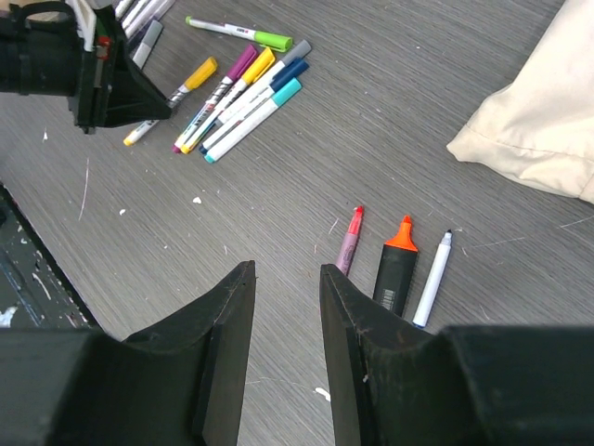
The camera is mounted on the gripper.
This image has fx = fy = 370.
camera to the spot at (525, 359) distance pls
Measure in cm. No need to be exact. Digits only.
3
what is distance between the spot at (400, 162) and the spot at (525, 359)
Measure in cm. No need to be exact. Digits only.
30
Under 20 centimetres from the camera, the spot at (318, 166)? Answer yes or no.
No.
